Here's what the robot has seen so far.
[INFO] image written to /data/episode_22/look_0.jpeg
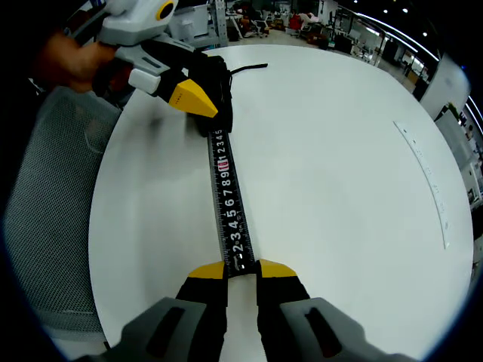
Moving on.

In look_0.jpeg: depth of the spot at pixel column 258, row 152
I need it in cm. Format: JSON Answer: {"value_cm": 17.3}
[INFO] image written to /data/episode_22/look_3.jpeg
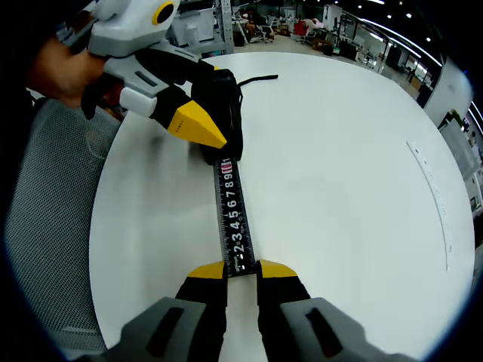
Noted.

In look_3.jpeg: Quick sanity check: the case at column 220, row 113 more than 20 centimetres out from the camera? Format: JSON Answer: {"value": false}
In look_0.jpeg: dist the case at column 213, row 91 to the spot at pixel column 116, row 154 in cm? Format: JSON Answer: {"value_cm": 18.3}
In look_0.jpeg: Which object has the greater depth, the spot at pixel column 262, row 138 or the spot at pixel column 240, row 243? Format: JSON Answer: {"value": "spot at pixel column 262, row 138"}
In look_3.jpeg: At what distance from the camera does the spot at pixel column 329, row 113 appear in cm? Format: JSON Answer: {"value_cm": 21.2}
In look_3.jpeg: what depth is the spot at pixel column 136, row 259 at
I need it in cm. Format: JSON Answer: {"value_cm": 12.6}
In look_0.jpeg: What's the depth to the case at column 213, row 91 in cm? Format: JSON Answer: {"value_cm": 14.3}
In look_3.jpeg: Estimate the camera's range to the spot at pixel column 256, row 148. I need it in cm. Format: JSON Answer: {"value_cm": 18.0}
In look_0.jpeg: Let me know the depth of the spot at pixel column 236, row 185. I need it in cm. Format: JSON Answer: {"value_cm": 14.1}
